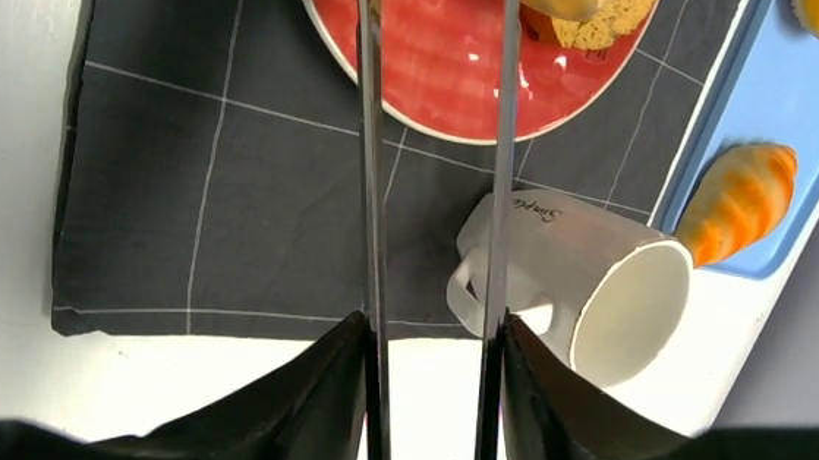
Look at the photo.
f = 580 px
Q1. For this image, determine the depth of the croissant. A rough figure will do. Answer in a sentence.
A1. From the lens, the croissant is about 0.42 metres away.

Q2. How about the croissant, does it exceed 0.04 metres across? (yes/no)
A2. yes

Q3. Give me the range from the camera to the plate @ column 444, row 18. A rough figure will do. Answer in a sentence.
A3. The plate @ column 444, row 18 is at a depth of 0.27 metres.

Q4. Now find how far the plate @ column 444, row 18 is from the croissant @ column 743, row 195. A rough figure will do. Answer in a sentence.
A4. A straight line from the croissant @ column 743, row 195 to the plate @ column 444, row 18 would be 0.28 metres long.

